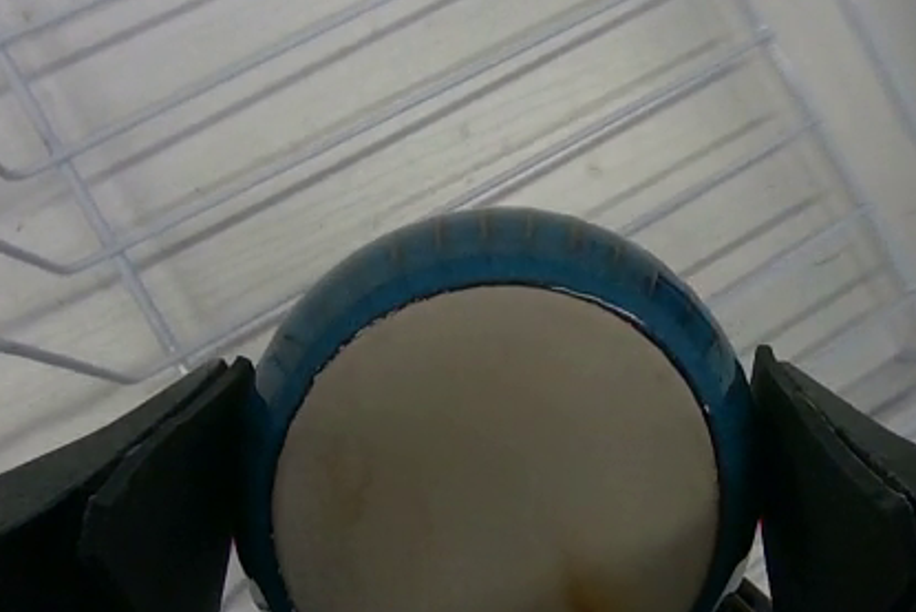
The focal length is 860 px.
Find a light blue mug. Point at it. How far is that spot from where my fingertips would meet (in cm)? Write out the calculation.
Where the fingertips would meet: at (500, 425), depth: about 14.8 cm
Light blue mug: at (502, 451), depth: about 11.4 cm
Ahead = object depth - fingertip depth = 11.4 - 14.8 = -3.4 cm
Right of the fingertips: about 0.2 cm
Down from the fingertips: about -0.2 cm
Distance = sqrt(ahead^2 + right^2 + down^2) = sqrt((-3.4)^2 + 0.2^2 + (-0.2)^2) = 3.4 cm
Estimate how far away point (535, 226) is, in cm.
12.1
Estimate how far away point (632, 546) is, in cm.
11.5
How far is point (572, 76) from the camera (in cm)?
26.6
